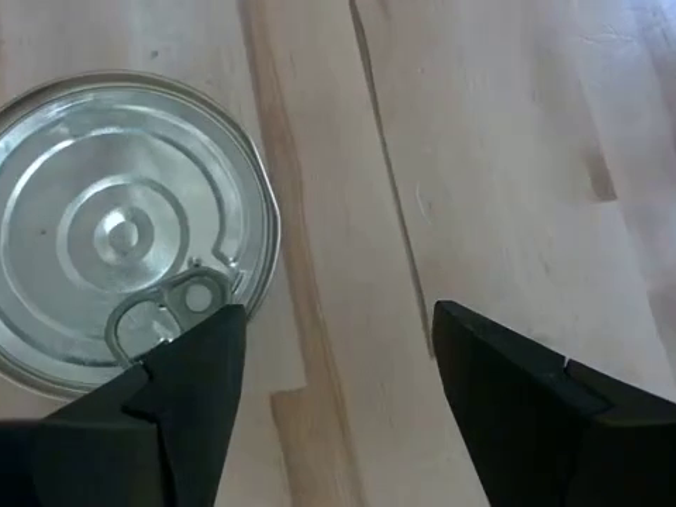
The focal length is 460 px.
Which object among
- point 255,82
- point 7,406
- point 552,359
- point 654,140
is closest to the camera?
point 552,359

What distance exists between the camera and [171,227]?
156mm

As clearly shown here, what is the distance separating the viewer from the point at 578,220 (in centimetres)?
18.1

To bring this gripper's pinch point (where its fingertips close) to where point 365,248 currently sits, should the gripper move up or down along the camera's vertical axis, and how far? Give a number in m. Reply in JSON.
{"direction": "up", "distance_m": 0.020}

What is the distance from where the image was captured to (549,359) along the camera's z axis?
77mm

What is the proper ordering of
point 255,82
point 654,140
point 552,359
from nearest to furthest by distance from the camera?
point 552,359 → point 255,82 → point 654,140

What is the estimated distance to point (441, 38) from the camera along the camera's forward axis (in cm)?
18.6

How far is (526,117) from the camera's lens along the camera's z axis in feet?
0.608

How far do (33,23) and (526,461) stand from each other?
205mm

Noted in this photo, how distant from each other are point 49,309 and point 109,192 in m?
0.044

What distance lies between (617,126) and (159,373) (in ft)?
0.648

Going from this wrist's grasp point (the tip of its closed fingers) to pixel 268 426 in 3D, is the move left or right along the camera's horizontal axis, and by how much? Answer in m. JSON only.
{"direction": "left", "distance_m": 0.026}

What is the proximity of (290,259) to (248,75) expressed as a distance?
2.84 inches

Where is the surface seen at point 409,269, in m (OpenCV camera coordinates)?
(0.025, 0.006, 0.167)

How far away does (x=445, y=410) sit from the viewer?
161 millimetres

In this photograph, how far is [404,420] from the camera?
0.518 feet

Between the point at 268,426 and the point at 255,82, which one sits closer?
the point at 268,426

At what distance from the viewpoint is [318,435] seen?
0.501 feet

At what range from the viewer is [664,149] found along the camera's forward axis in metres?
0.192

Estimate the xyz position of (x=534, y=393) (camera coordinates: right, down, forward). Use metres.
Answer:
(0.029, 0.021, 0.071)

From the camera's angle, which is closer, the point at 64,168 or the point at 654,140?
the point at 64,168

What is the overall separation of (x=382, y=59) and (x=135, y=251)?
0.118m

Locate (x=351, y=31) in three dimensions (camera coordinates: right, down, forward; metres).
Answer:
(0.005, -0.087, 0.180)

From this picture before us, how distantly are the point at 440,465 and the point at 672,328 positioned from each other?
0.336 feet

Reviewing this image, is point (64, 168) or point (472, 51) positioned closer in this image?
point (64, 168)

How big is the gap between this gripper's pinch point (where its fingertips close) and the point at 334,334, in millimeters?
51

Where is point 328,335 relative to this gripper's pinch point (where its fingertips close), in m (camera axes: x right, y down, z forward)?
(-0.006, 0.010, 0.049)
